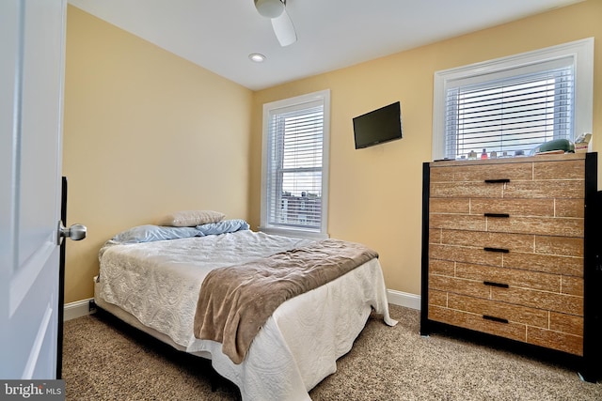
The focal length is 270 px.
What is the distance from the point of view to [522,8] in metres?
2.23

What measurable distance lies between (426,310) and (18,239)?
2484 mm

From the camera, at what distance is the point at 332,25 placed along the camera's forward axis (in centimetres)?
250

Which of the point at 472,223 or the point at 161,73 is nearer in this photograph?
the point at 472,223

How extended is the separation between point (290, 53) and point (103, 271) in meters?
2.83

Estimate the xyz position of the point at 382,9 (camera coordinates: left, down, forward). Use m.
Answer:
(-0.69, -1.62, 2.28)

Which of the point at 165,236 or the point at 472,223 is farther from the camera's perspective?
the point at 165,236

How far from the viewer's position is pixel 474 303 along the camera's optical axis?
2.04 meters

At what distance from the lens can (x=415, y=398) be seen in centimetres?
150

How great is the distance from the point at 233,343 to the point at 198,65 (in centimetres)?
326

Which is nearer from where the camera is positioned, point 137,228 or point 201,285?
point 201,285

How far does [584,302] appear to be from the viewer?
5.56ft

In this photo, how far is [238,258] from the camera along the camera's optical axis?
196 centimetres

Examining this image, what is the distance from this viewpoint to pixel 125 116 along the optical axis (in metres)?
2.69

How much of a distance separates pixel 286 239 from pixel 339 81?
2.06 meters

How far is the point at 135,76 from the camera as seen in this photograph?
2.77 meters

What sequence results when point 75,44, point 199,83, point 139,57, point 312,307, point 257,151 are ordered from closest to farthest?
point 312,307, point 75,44, point 139,57, point 199,83, point 257,151

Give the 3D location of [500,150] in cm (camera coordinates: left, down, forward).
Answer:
(-184, -46, 248)

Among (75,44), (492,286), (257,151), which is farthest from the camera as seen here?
(257,151)

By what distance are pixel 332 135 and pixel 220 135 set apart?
1506mm

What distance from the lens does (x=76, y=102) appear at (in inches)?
92.6

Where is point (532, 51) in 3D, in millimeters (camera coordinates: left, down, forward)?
(-1984, -1280, 2305)

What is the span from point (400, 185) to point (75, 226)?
108 inches
